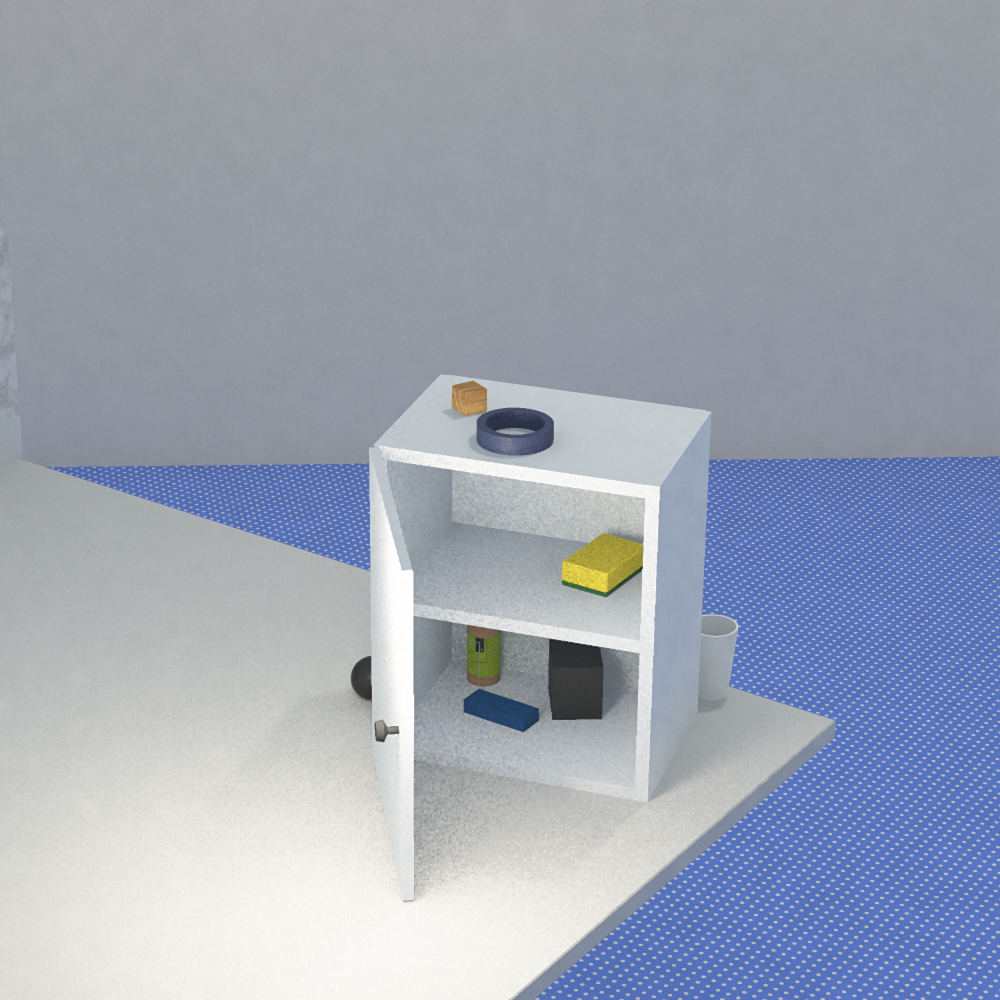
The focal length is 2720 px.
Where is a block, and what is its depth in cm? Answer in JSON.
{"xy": [469, 398], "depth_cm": 353.9}
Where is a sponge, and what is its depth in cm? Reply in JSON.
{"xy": [603, 565], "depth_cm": 356.5}
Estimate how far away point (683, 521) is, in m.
3.505
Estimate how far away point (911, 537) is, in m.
5.857
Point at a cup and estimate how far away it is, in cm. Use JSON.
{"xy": [716, 656], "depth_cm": 375.4}
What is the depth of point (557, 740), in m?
3.651
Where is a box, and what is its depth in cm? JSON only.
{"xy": [575, 680], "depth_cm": 367.6}
